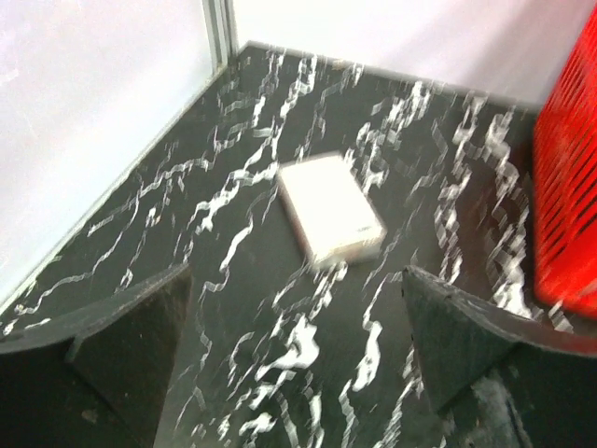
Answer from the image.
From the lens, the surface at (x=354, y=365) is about twenty-eight centimetres away.
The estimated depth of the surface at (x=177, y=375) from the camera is twenty-seven centimetres.
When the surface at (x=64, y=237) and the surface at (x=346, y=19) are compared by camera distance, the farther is the surface at (x=346, y=19).
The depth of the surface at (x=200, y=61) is fifty-one centimetres.
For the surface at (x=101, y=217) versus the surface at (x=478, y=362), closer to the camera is the surface at (x=478, y=362).
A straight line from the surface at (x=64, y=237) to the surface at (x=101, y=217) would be four centimetres long.
